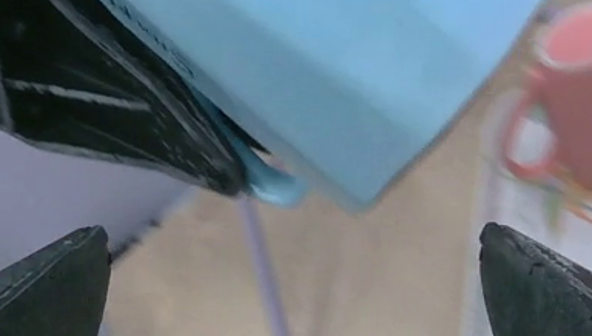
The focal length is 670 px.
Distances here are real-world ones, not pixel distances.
Input: Tell me the distance between pixel (116, 156) and pixel (474, 333). Round it.
Output: 29 centimeters
Input: how far is it pixel (566, 316) to pixel (506, 117)
Round it.
Output: 45 centimeters
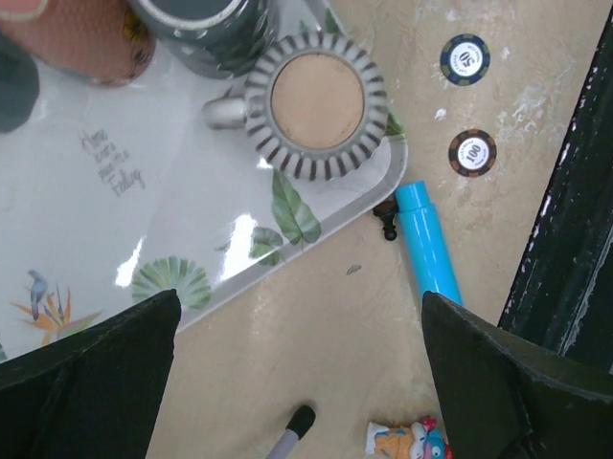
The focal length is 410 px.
Input: Tell me the distance between pixel (236, 119) and pixel (63, 162). Round it.
Output: 17 centimeters
Input: how far is it pixel (551, 32) to pixel (334, 167)
Round it.
Output: 22 centimeters
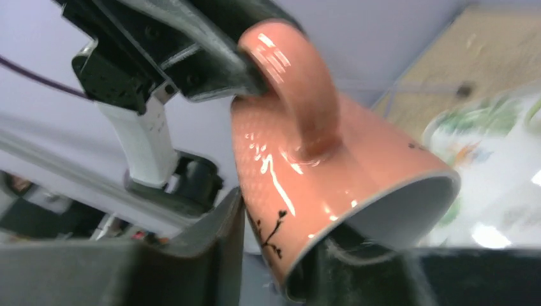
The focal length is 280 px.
Input: Tell me the distance between pixel (27, 34) and pixel (83, 83). Round it.
Output: 56 centimeters
Input: how far is it pixel (203, 90) to pixel (127, 259)
Round it.
Output: 12 centimeters
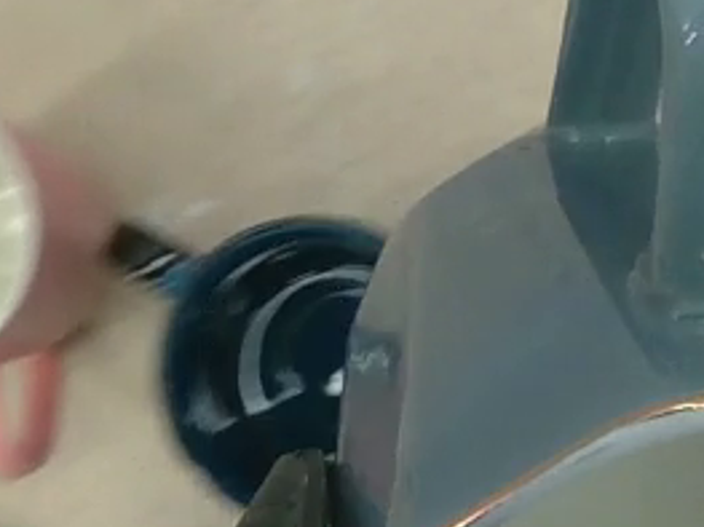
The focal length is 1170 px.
Input: Tell me the distance between pixel (49, 525) and pixel (343, 153). Round it.
Output: 17 centimeters
Input: how far is it pixel (100, 282) to pixel (483, 119)
Round it.
Output: 15 centimeters
